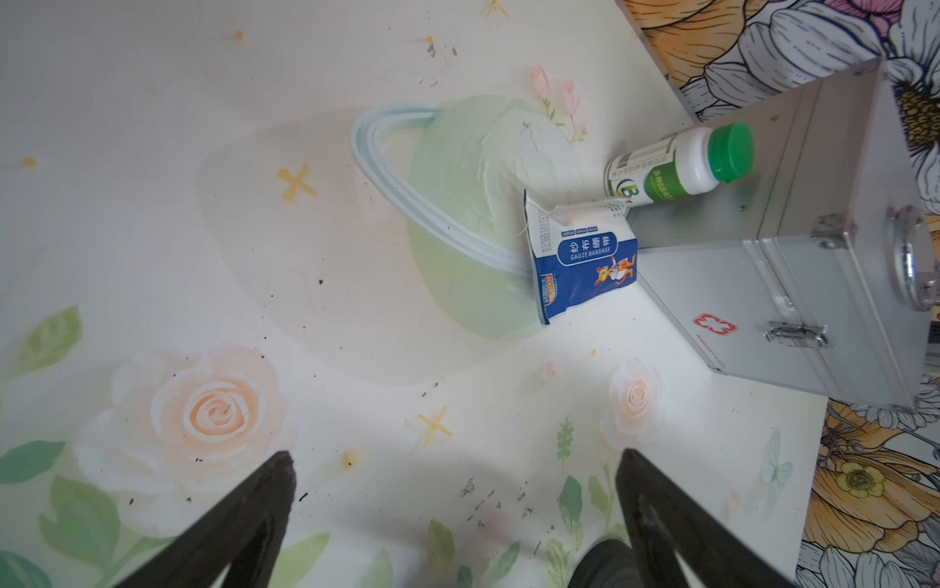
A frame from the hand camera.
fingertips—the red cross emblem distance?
Approximately 372 mm

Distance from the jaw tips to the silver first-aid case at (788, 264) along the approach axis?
Approximately 160 mm

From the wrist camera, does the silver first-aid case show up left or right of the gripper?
Right

